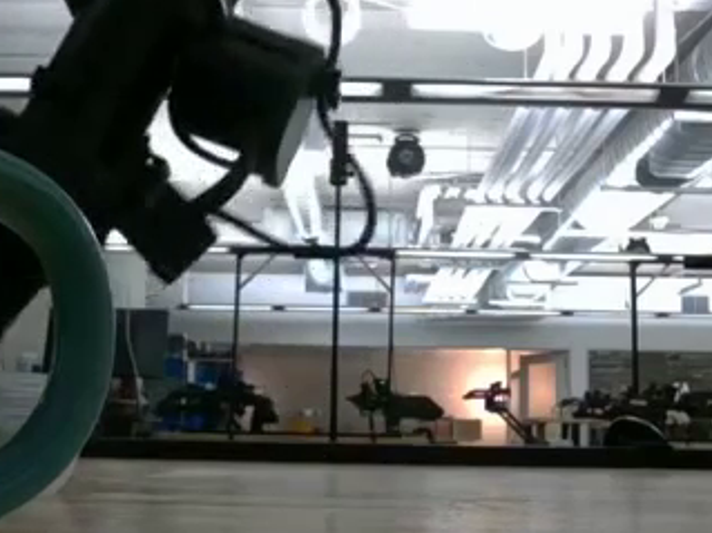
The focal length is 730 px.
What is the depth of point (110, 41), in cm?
36.2
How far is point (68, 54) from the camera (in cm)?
36.1
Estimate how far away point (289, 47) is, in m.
0.385
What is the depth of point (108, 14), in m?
0.364
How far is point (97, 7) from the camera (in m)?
0.366
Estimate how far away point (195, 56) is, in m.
0.363
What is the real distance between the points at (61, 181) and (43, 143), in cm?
1.6
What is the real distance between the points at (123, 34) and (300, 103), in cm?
9.4
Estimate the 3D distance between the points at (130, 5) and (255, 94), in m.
0.079
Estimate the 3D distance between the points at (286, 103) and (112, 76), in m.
0.087
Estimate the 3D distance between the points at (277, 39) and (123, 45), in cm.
7.9
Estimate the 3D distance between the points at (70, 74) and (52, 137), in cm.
8.7
